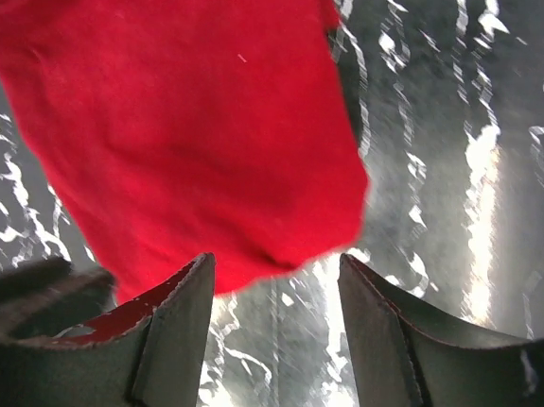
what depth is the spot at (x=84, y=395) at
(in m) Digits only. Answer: 0.054
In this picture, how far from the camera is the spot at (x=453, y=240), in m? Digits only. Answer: 0.233
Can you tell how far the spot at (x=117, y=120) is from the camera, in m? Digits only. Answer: 0.211
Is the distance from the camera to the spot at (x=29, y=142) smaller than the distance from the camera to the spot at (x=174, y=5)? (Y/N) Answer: N
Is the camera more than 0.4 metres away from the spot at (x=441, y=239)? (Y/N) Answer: N
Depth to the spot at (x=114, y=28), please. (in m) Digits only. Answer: 0.205
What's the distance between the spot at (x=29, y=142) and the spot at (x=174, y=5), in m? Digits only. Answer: 0.121
